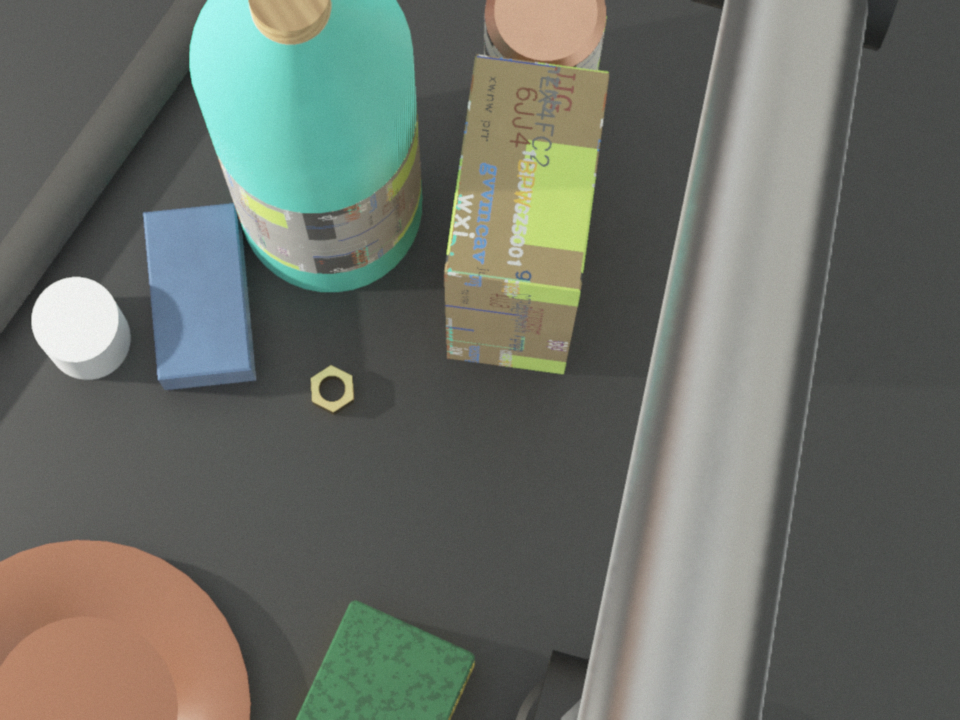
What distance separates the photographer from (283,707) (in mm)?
1209

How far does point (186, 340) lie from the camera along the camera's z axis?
1.212 metres

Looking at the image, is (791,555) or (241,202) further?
(791,555)

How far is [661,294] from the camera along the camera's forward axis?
4.091 ft

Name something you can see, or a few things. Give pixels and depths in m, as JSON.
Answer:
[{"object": "block", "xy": [199, 296], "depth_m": 1.216}, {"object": "cylinder", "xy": [81, 328], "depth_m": 1.196}]

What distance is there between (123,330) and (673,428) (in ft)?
1.783

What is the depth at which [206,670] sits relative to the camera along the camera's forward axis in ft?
3.939

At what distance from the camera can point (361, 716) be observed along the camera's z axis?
1.170 metres

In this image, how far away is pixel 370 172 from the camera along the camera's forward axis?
106.2cm

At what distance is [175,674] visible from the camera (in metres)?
1.207

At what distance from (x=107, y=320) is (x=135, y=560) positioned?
11.2cm

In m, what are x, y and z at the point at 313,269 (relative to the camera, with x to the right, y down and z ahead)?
(-0.077, -0.042, 1.199)

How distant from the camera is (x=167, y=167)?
125.7 cm

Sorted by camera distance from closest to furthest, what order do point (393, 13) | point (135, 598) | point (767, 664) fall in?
point (767, 664), point (393, 13), point (135, 598)

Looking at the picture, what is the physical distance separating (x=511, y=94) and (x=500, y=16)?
71 mm

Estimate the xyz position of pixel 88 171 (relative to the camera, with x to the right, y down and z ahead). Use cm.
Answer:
(-18.5, -8.9, 123.1)

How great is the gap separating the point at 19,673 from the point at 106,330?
0.540 feet

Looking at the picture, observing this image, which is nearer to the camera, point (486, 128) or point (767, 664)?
point (767, 664)
